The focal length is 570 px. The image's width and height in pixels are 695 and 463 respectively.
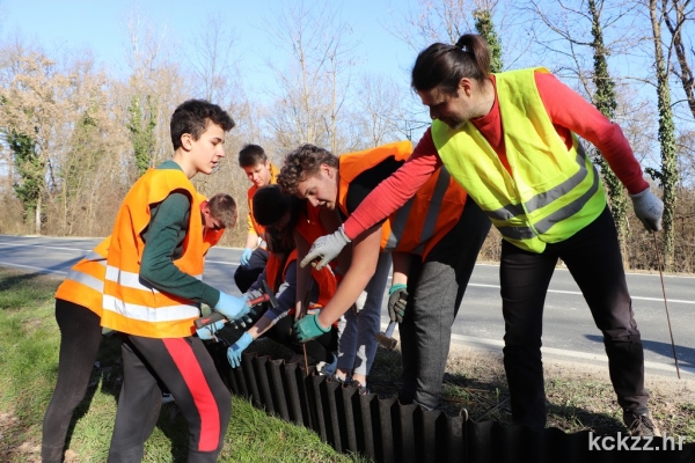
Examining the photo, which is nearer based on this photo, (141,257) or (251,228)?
(141,257)

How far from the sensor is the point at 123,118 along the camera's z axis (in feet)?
100

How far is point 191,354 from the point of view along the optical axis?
2.38 metres

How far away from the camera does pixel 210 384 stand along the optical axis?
2396mm

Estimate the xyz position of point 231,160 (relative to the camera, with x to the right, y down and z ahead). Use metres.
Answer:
(-5.13, -3.14, 25.20)

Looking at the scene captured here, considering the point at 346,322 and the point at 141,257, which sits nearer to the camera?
the point at 141,257

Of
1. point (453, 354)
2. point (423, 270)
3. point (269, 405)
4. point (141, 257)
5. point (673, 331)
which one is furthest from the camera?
point (673, 331)

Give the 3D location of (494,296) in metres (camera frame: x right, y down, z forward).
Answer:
(1.92, 0.86, 7.51)

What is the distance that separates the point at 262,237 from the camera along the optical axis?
502cm

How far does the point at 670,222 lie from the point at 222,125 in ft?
42.2

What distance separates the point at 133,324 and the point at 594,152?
14.3 meters

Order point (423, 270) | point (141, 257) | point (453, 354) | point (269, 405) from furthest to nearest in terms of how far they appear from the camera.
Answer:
1. point (453, 354)
2. point (269, 405)
3. point (423, 270)
4. point (141, 257)

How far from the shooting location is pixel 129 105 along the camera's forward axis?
2934 centimetres

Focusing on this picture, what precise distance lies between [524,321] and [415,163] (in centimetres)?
83

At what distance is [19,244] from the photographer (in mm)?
18422

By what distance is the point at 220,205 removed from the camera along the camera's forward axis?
10.1 feet

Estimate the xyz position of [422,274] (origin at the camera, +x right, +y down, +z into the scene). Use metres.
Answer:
(0.36, 0.21, 2.77)

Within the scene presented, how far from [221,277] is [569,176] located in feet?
26.3

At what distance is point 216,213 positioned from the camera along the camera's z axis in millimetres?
3064

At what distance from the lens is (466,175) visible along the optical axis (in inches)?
93.9

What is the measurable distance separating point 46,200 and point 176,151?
31.1m

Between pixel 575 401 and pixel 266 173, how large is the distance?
3.31 meters

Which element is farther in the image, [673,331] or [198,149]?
[673,331]
